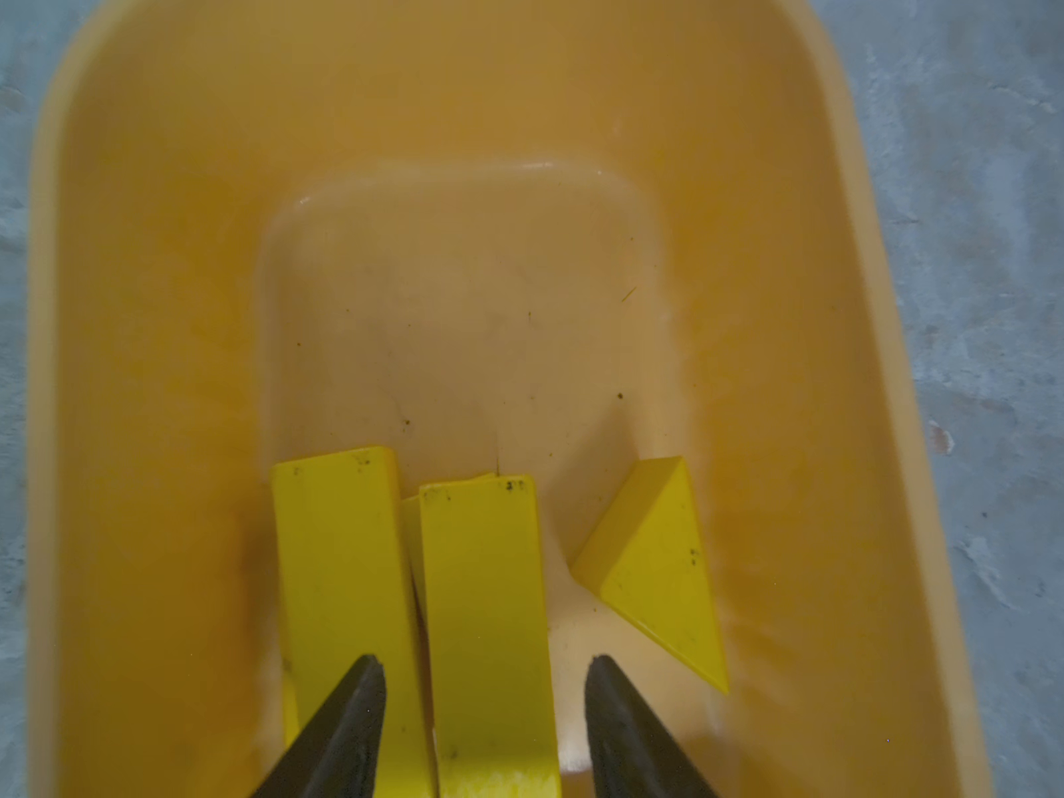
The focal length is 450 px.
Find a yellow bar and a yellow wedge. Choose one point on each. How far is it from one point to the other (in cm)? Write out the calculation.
Yellow bar: pixel (482, 586), depth ~ 10.0 cm
Yellow wedge: pixel (653, 580), depth ~ 11.4 cm
Offset across the image ~ 4.4 cm
Depth offset = 11.4 - 10.0 = 1.4 cm
Total distance = sqrt(offset across the image**2 + depth offset**2) = sqrt(4.4**2 + 1.4**2) = 4.6 cm
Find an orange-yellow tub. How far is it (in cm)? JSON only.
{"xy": [74, 346], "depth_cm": 8.6}
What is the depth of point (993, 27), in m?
0.15
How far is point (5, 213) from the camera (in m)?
0.14
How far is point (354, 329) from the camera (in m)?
0.14
